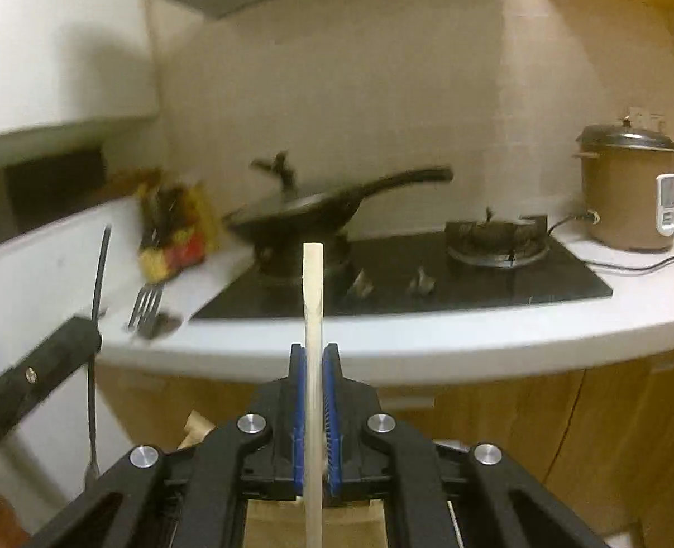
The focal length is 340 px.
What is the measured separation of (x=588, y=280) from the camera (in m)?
0.448

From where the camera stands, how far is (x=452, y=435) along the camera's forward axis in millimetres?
459

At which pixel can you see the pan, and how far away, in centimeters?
[316, 207], 58.9 centimeters

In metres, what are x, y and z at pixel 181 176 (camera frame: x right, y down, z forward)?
(-0.509, -0.325, 1.022)

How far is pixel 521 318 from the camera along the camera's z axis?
1.354 ft

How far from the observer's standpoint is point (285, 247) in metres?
0.686

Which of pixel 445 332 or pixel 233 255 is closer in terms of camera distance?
pixel 445 332

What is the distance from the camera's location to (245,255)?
956 millimetres

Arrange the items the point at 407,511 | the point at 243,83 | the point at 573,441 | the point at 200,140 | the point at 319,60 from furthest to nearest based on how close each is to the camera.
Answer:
the point at 200,140, the point at 243,83, the point at 319,60, the point at 573,441, the point at 407,511

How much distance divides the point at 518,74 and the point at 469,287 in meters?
0.644

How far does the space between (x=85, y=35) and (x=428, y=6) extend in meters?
0.956

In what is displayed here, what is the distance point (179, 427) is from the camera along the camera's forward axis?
2.018 feet

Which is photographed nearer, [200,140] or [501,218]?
[501,218]

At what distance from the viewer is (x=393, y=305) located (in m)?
0.507

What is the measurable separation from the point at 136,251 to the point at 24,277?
36.5cm

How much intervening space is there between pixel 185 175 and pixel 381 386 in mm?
907

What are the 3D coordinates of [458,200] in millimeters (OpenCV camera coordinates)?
(331, -198, 882)

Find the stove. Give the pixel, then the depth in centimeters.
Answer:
(428, 280), 52.0 centimeters

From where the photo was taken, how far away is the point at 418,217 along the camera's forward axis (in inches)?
36.41

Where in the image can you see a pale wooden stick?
(314, 414)

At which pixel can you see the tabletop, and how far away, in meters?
(484, 336), 0.398 meters
